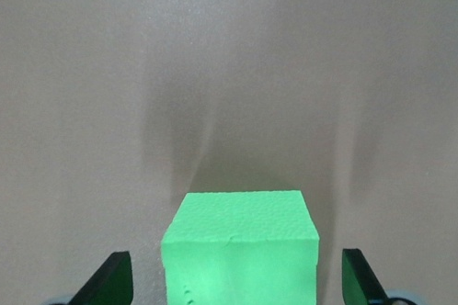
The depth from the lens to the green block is 13.2 cm.
